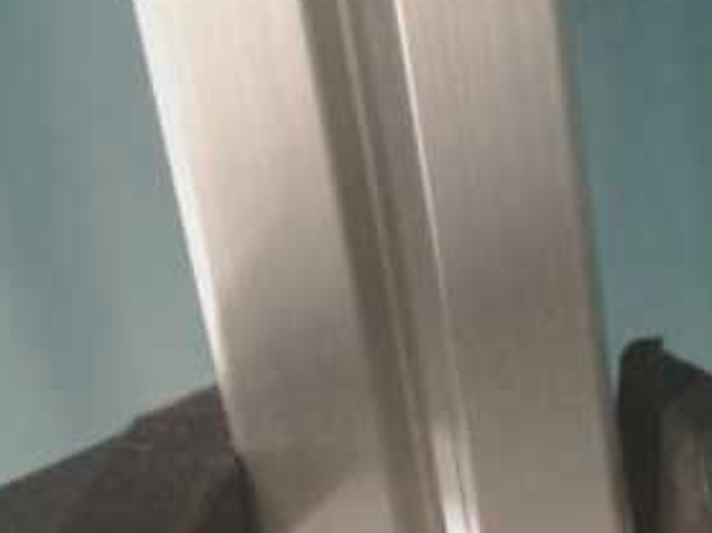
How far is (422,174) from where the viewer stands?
122 millimetres

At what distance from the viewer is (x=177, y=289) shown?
1.194 feet

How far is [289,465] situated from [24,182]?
242 millimetres

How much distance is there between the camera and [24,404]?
1.225 ft

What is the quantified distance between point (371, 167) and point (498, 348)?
0.017 metres

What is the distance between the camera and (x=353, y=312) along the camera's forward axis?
0.123 meters

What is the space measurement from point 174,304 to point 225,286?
24.3 cm

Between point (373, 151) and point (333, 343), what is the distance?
15 millimetres

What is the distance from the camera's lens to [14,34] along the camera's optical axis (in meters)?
0.346

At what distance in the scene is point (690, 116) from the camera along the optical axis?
0.350 metres

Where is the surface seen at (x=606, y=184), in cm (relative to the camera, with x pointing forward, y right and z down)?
(35.4, 5.3, -1.7)

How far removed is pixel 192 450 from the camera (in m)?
0.124

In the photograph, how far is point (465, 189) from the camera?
122mm

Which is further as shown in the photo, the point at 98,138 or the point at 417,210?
the point at 98,138

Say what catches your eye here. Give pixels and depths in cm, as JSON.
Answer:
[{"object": "metal rail", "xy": [368, 174], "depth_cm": 12.3}]

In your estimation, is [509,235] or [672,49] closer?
[509,235]

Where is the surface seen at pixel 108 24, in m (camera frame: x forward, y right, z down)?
(0.345, -0.051, -0.049)
